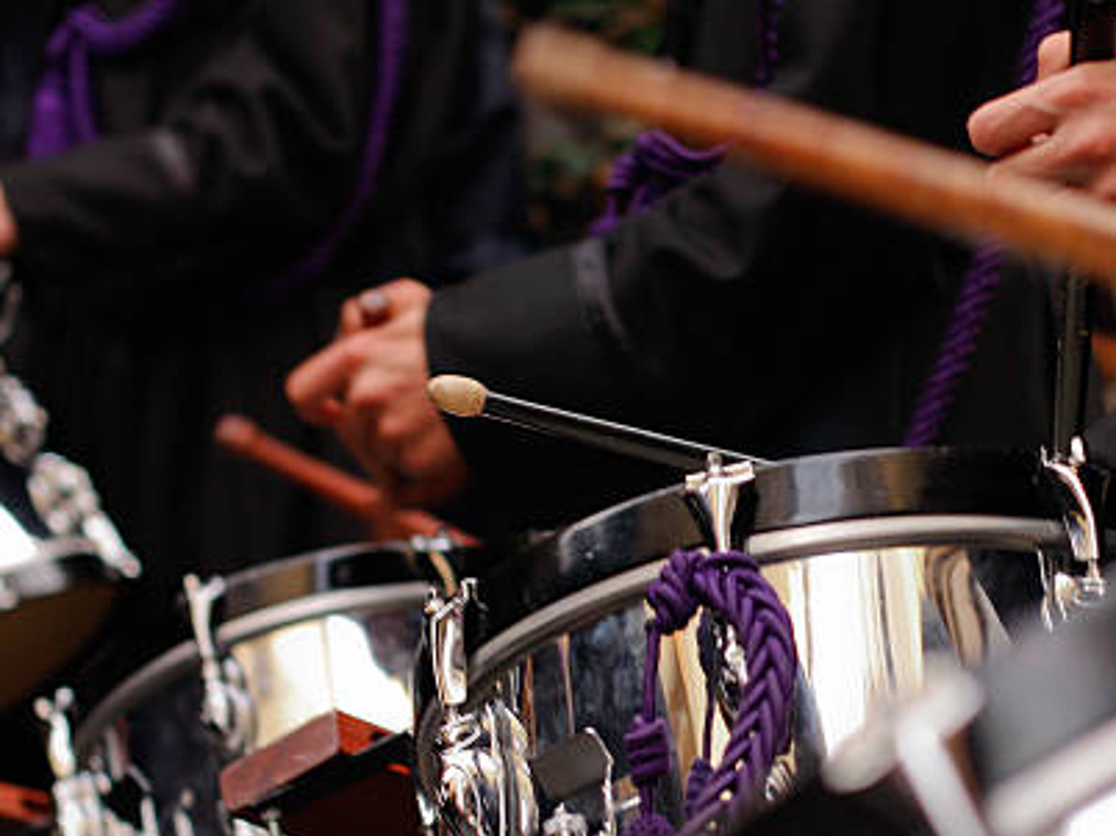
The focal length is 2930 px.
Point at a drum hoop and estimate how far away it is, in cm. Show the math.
Pixel: (770, 554)
Endpoints: (476, 654), (1053, 520)
Apparent size = √((1053 - 476)² + (654 - 520)²) = 592 px
Real size ≈ 27.6 cm
Depth = focal length × real size / apparent size = 2930 × 27.6 / 592 = 136.6 cm
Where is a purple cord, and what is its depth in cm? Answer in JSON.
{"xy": [750, 717], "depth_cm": 126.6}
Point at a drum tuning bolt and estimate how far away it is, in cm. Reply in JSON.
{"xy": [478, 790], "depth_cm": 137.3}
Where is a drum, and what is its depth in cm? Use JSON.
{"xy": [814, 595], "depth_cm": 134.8}
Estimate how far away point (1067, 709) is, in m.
0.918
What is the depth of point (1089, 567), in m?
1.353
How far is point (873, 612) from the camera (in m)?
1.345
